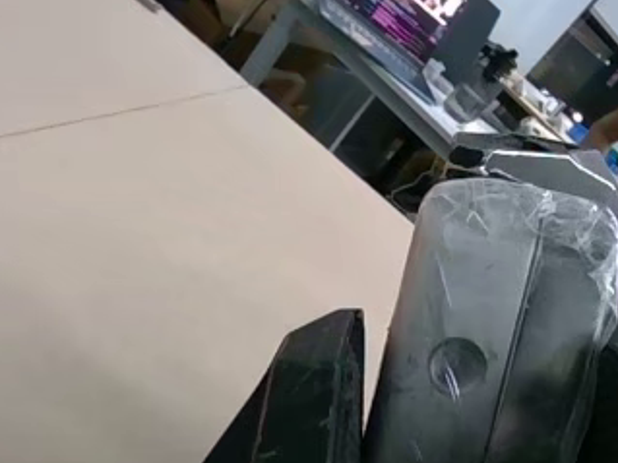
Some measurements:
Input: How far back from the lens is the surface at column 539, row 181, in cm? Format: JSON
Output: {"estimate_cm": 14.6}
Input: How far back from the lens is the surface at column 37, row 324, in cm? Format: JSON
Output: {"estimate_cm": 29.8}
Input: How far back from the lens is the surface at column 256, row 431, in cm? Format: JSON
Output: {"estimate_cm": 7.2}
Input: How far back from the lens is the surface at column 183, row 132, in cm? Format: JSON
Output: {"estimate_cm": 53.6}
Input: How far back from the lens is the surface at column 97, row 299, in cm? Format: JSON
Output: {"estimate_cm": 33.3}
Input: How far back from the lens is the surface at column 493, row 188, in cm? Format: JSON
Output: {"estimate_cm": 9.1}
